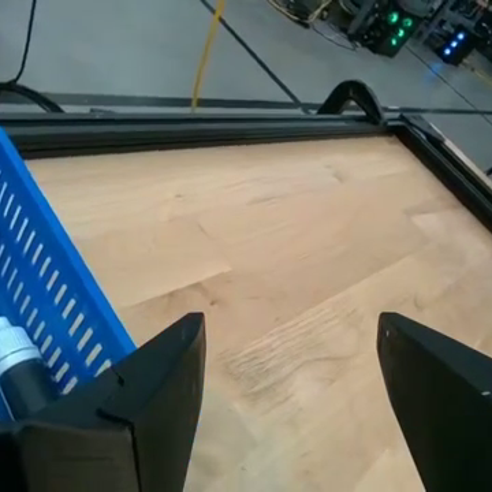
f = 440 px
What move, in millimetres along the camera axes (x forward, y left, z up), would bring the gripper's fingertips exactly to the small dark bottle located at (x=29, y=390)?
[59, 94, -34]
